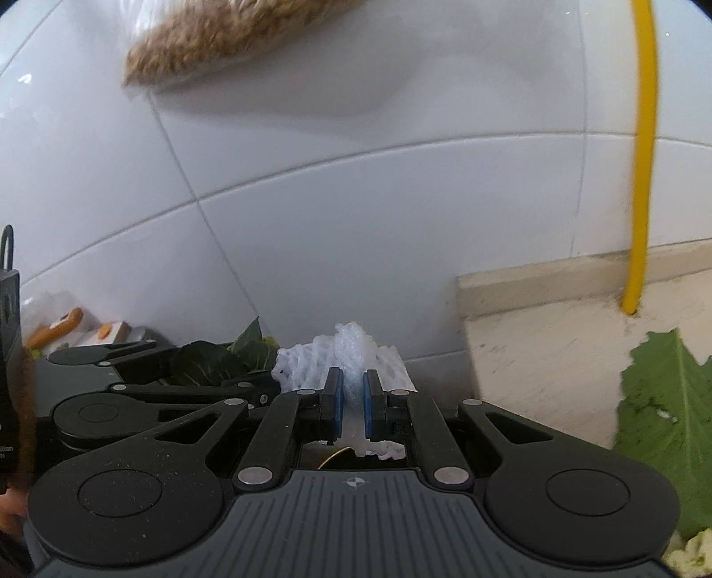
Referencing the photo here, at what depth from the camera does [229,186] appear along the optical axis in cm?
23.9

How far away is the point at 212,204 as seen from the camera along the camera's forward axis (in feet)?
0.819

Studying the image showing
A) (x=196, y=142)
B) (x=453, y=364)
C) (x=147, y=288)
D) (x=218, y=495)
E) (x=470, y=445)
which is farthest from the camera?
(x=453, y=364)

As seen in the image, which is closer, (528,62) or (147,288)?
(528,62)

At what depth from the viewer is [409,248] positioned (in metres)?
0.280

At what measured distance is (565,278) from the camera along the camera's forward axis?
0.276 metres

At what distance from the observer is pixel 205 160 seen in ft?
0.731

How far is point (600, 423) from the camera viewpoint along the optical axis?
0.197m

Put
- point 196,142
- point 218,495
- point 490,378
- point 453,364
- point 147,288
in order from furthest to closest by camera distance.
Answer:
point 453,364, point 147,288, point 490,378, point 196,142, point 218,495

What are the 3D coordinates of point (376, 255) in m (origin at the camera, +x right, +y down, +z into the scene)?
(0.017, -0.039, 0.285)

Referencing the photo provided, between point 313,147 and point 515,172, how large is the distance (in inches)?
6.12

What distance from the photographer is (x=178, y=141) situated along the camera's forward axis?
0.686 feet

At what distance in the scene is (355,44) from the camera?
0.547ft

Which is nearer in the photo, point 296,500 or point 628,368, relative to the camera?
point 296,500

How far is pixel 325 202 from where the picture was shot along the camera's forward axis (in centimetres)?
25.1

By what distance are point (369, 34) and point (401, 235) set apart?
16.2 centimetres

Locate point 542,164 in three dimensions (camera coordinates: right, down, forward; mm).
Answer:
(147, -108, 218)

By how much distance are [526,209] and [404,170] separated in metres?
0.110

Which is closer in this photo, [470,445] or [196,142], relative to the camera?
[470,445]

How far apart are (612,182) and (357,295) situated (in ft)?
0.878

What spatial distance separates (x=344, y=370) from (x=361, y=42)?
196 mm

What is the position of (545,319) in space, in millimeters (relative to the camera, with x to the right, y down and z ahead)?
(183, 17, 285)

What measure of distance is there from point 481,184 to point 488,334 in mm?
136
